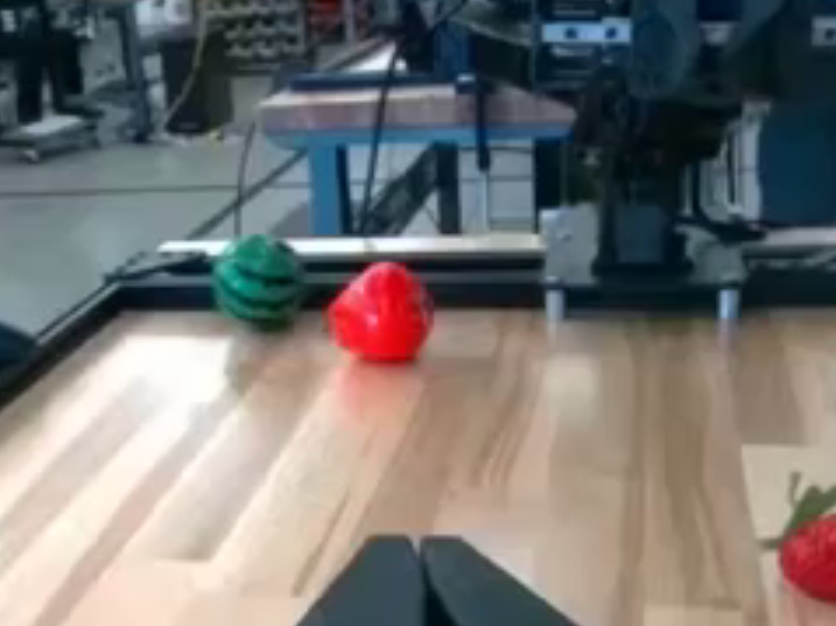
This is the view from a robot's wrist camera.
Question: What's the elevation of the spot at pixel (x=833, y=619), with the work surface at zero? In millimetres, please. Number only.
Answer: 0

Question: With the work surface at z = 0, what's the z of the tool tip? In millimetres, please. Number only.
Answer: 175

